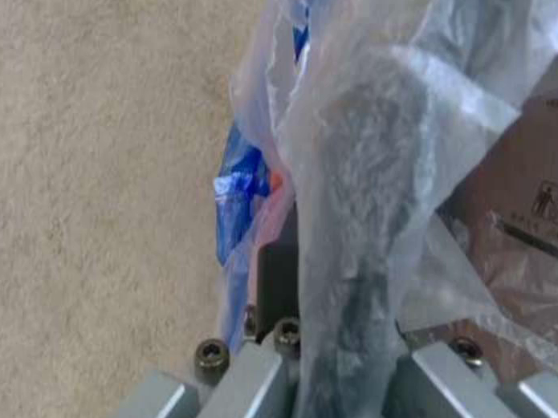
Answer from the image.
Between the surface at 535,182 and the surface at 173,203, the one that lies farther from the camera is the surface at 173,203.
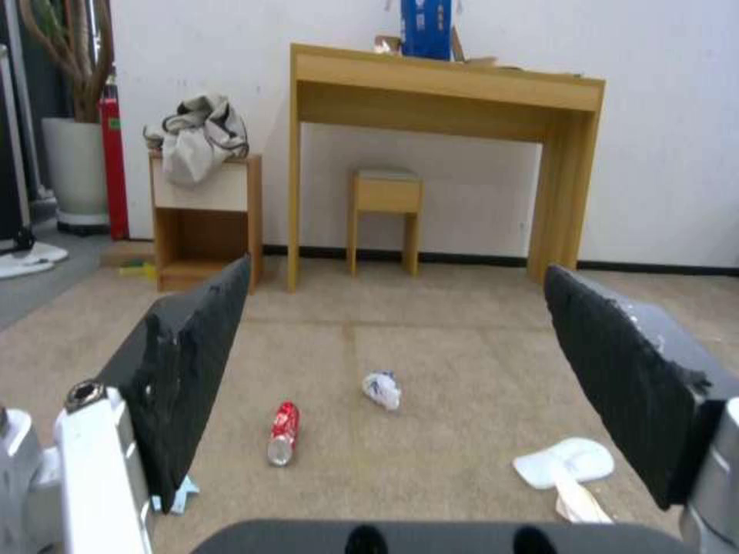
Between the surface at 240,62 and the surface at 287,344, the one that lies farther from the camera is the surface at 240,62.
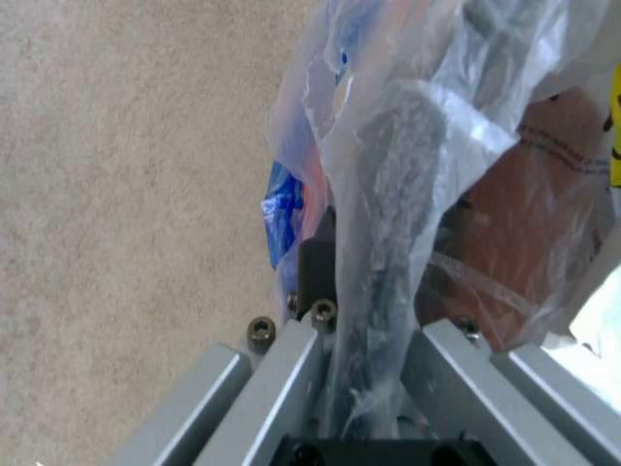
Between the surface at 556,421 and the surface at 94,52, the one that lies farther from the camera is the surface at 94,52.
